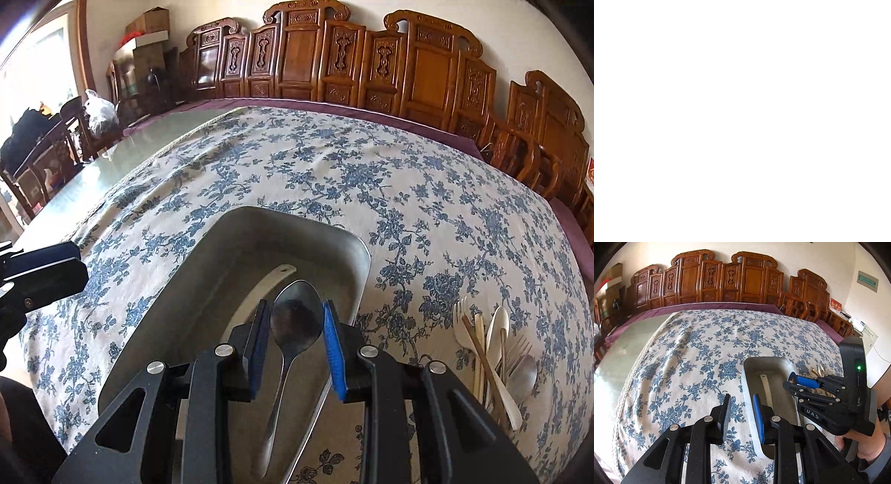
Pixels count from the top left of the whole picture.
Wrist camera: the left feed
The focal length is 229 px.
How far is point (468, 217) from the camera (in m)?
0.262
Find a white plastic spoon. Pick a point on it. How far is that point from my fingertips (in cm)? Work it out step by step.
Where the fingertips would meet: at (297, 314), depth ≈ 12.9 cm
White plastic spoon: at (274, 276), depth ≈ 20.3 cm
Forward = object depth - fingertip depth = 20.3 - 12.9 = 7.4 cm
Right of the fingertips ≈ -2.0 cm
Down from the fingertips ≈ -1.4 cm
Distance = √(forward² + right² + down²) = √(7.4² + (-2.0)² + (-1.4)²) = 7.8 cm
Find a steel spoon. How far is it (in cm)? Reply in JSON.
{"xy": [294, 322], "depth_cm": 11.1}
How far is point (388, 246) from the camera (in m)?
0.228
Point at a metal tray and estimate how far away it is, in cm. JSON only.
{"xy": [208, 257], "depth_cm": 17.5}
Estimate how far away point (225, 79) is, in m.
1.159
